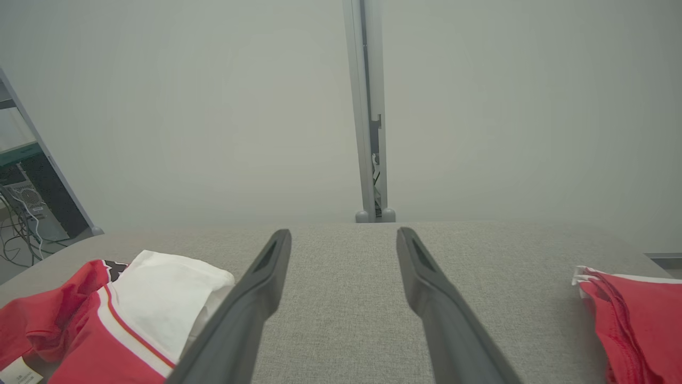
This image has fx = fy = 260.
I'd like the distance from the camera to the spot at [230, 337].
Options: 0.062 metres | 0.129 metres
0.062 metres
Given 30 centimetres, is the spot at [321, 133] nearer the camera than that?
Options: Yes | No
No
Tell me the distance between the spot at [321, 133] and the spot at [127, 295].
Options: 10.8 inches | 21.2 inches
21.2 inches
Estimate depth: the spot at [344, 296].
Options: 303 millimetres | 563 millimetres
303 millimetres
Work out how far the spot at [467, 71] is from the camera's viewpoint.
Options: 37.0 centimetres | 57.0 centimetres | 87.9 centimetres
57.0 centimetres
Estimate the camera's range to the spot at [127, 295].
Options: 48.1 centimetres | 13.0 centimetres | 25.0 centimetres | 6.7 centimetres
25.0 centimetres
